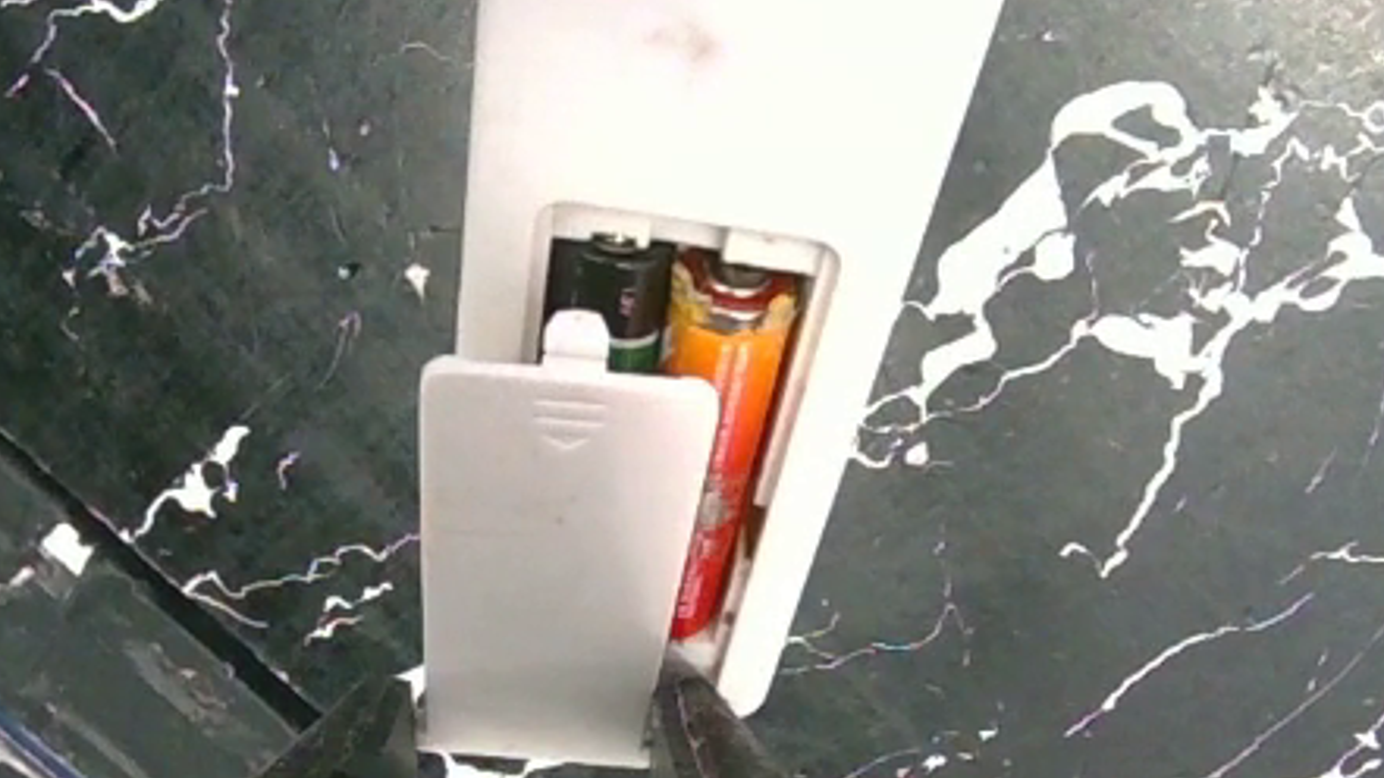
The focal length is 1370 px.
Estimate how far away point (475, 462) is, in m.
0.117
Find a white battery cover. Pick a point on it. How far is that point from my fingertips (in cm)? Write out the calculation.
Where the fingertips would meet: at (526, 705), depth ≈ 14.9 cm
White battery cover: at (547, 547), depth ≈ 12.4 cm
Forward = object depth - fingertip depth = 12.4 - 14.9 = -2.5 cm
Right of the fingertips ≈ 0.3 cm
Down from the fingertips ≈ -1.7 cm
Total distance = √(forward² + right² + down²) = √((-2.5)² + 0.3² + (-1.7)²) = 3.0 cm
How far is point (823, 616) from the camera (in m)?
0.276
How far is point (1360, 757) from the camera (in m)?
0.269
